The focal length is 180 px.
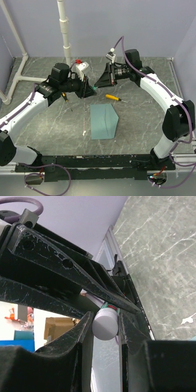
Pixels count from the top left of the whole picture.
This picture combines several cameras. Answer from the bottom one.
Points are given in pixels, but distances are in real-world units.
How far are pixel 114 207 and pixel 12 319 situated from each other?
300.4cm

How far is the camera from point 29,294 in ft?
0.512

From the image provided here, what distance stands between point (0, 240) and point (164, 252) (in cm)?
40.4

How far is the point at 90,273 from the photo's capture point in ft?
0.657

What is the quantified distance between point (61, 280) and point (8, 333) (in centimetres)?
324.6

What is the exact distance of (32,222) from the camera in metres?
0.157

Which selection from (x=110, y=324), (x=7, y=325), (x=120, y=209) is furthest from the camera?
(x=7, y=325)

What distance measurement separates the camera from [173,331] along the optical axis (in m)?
0.418

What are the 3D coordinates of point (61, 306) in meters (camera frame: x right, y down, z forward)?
(-0.033, 0.011, 0.164)

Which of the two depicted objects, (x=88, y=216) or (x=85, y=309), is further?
(x=88, y=216)

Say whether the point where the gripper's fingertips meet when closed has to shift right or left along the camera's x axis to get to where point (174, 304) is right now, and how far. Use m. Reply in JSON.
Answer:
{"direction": "right", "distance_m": 0.178}

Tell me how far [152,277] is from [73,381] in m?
0.467

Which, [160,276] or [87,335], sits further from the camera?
[160,276]

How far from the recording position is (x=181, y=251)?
40.4cm

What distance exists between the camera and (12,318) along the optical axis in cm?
316.4

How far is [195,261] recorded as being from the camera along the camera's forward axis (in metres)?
0.367

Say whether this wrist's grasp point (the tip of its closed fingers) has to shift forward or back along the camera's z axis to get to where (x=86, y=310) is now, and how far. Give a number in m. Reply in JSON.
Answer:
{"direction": "forward", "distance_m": 0.020}

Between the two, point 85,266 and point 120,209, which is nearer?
point 85,266

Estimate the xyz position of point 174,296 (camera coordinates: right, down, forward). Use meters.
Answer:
(0.188, 0.006, 0.417)

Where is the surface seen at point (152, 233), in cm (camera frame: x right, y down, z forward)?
(16.1, -17.8, 50.5)

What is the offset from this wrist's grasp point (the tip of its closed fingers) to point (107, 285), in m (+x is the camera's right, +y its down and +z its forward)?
(0.002, -0.028, 0.049)

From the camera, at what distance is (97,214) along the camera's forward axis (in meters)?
0.712

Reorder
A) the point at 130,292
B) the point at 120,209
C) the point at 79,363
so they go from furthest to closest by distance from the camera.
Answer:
the point at 120,209
the point at 130,292
the point at 79,363

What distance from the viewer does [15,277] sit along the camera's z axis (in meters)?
0.154

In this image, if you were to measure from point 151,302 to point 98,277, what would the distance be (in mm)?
342

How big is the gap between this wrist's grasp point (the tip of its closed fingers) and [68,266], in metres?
0.056
